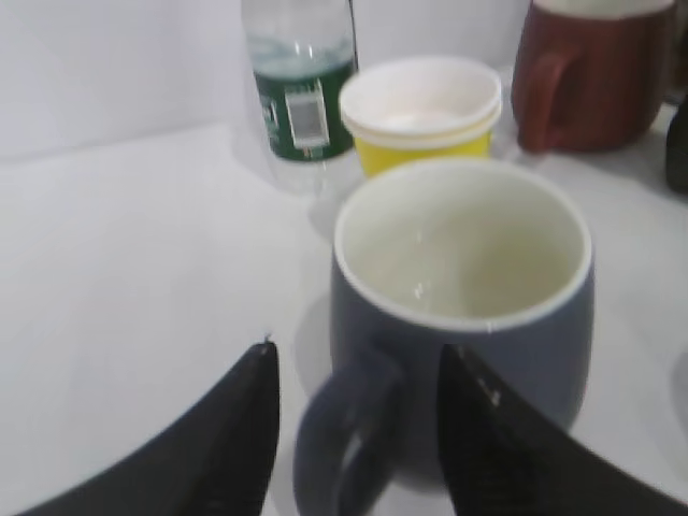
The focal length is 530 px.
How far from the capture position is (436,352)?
0.446ft

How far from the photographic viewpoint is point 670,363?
0.691 feet

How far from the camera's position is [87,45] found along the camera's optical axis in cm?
36.4

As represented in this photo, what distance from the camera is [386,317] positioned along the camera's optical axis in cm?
14.0

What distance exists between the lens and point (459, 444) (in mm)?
99

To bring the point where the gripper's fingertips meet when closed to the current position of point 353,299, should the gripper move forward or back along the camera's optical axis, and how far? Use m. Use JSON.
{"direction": "forward", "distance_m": 0.030}

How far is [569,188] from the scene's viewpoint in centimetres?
30.9

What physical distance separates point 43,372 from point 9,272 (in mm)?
89

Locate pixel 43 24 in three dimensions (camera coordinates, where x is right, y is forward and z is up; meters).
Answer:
(-0.197, 0.350, 0.142)

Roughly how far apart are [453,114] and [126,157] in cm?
24.8

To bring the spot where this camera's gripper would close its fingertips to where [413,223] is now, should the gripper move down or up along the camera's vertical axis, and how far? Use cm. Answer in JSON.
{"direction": "up", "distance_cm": 4.2}

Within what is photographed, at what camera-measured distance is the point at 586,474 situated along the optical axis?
6.9 centimetres

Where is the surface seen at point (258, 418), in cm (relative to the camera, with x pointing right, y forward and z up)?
(-1.6, 9.8, -3.3)

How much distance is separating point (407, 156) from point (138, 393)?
151mm

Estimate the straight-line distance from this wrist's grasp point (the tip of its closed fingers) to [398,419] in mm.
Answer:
34

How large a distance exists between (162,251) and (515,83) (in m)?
0.240

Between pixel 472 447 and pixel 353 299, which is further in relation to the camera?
pixel 353 299

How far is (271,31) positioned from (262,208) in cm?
10.2

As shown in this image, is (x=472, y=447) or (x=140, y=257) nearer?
(x=472, y=447)

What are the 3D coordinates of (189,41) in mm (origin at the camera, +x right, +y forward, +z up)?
(-110, 379, 142)

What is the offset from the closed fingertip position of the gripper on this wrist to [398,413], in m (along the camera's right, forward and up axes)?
(0.012, 0.027, -0.013)

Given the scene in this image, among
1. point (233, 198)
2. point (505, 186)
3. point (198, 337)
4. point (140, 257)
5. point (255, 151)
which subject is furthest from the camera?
point (255, 151)

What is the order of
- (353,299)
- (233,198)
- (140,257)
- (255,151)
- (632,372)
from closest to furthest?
1. (353,299)
2. (632,372)
3. (140,257)
4. (233,198)
5. (255,151)

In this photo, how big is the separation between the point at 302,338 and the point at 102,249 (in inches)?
5.65

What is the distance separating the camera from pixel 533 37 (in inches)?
12.29

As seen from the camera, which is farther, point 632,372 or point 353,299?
point 632,372

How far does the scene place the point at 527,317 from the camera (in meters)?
0.133
